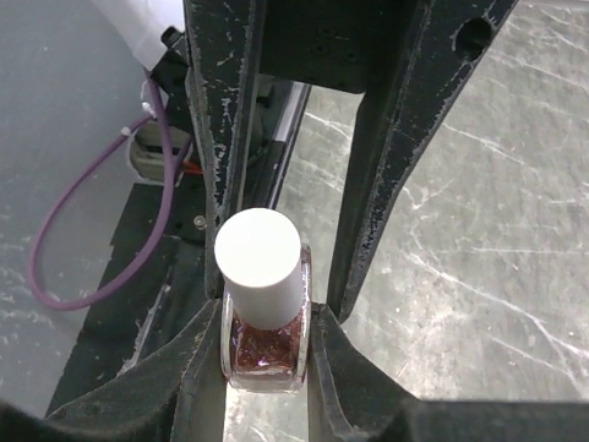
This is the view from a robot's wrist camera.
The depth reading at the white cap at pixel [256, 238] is ten centimetres.
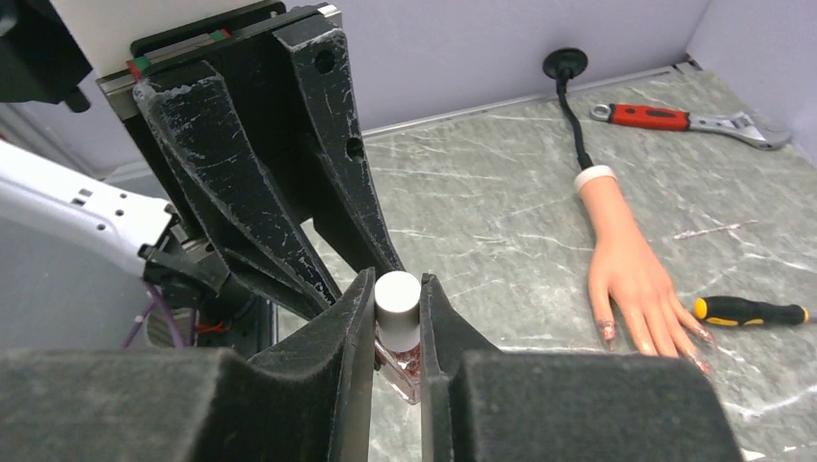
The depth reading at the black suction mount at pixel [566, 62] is sixty-three centimetres.
